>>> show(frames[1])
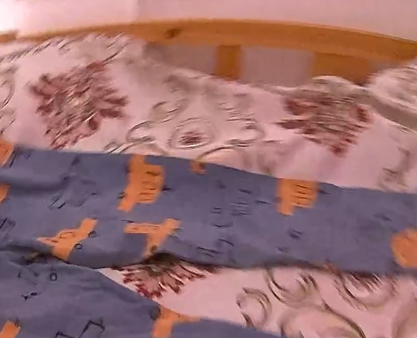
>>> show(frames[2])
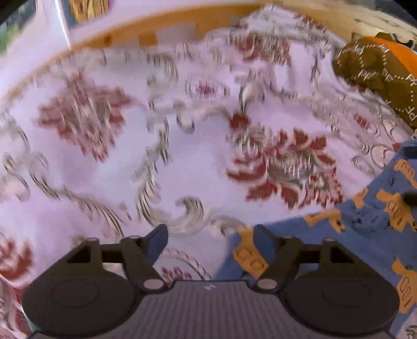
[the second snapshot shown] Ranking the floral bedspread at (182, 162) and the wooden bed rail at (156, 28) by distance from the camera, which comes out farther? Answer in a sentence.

Of the floral bedspread at (182, 162) and the wooden bed rail at (156, 28), the one with the larger depth is the wooden bed rail.

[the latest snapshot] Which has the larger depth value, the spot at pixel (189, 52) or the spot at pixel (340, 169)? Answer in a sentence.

When the spot at pixel (189, 52) and the spot at pixel (340, 169) are compared by camera distance, the farther is the spot at pixel (189, 52).

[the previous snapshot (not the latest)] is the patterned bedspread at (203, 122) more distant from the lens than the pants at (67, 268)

yes

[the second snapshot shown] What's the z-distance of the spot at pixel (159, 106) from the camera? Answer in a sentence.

From where the picture was taken, the spot at pixel (159, 106) is about 272 mm away.

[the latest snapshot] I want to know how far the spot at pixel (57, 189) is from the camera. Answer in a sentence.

The camera is separated from the spot at pixel (57, 189) by 177 mm.

